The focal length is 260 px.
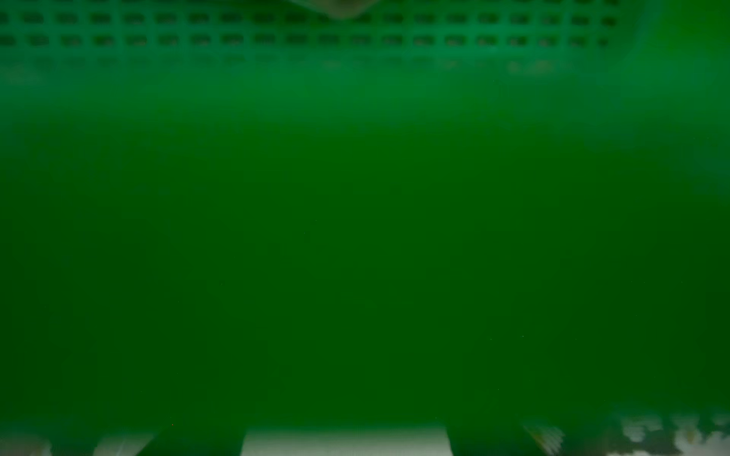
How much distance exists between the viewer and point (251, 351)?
11.4cm

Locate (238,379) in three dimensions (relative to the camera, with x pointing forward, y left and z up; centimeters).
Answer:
(8.0, 3.6, -4.6)

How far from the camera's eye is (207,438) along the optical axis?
0.215 ft

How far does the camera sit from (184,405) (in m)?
0.116

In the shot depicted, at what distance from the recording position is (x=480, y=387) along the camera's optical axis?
117 millimetres

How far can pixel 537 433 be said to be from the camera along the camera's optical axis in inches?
4.72

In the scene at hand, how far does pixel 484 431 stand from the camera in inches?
2.50

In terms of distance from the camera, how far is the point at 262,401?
0.378 feet

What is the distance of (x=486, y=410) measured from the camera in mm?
66

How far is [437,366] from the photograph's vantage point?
0.116m
